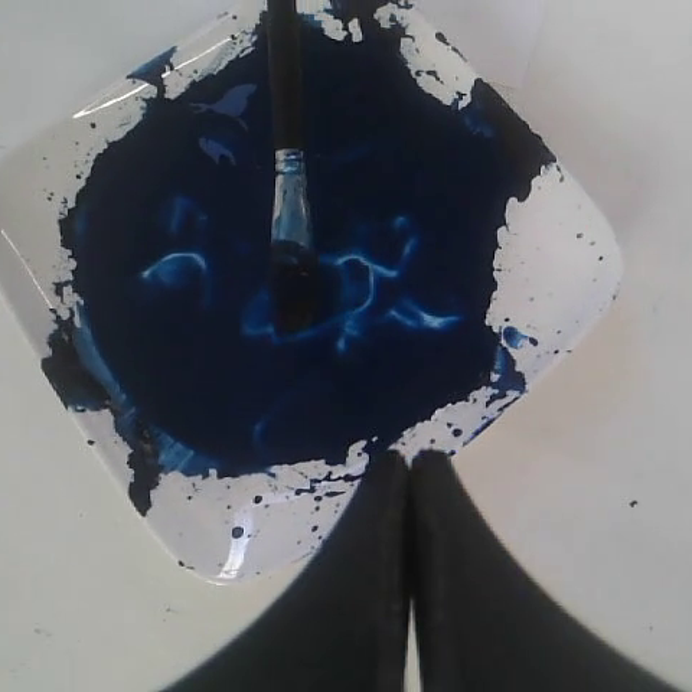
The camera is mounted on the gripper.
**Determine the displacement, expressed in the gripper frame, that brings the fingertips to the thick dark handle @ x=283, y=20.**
61 mm to the left, 85 mm up and 291 mm forward

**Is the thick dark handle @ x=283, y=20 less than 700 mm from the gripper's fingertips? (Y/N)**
Y

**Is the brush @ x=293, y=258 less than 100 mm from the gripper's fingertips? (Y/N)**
N

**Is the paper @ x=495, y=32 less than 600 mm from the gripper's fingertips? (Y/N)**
Y

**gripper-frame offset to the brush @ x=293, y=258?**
52 mm to the left, 20 mm down and 221 mm forward

